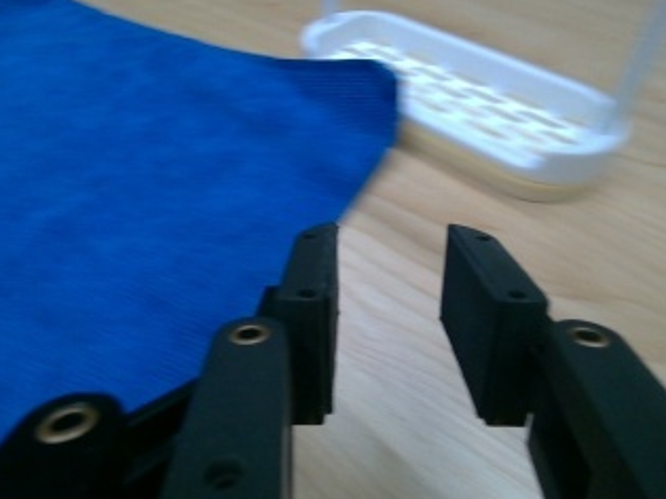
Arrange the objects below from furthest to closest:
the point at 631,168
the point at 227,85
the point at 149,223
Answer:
the point at 227,85
the point at 631,168
the point at 149,223

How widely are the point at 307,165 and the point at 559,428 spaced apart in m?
0.162

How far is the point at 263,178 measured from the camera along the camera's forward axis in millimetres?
203

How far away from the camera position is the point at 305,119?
0.230 metres

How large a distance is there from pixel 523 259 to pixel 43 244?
0.185 m

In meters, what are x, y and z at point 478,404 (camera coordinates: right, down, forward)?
(0.026, 0.028, 0.082)

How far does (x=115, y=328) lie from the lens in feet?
0.507

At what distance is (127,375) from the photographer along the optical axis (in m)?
0.144

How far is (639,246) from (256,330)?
0.173m

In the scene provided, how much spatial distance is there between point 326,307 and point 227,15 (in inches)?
11.85

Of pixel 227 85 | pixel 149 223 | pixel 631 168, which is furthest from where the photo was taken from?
pixel 227 85

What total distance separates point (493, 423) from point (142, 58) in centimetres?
28.0

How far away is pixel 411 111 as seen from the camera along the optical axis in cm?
21.2

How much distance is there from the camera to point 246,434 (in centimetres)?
5.4

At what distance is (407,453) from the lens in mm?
130

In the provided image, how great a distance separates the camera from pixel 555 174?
18.3 centimetres

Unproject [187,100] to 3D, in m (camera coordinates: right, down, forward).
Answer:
(-0.077, -0.079, 0.246)

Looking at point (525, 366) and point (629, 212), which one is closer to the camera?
point (525, 366)

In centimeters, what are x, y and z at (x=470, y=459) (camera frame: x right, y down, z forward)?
(3.9, 6.0, 12.8)

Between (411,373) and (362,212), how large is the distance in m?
0.073

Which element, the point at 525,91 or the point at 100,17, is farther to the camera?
the point at 100,17

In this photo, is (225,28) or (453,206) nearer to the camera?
(453,206)

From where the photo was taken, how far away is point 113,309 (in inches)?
6.29
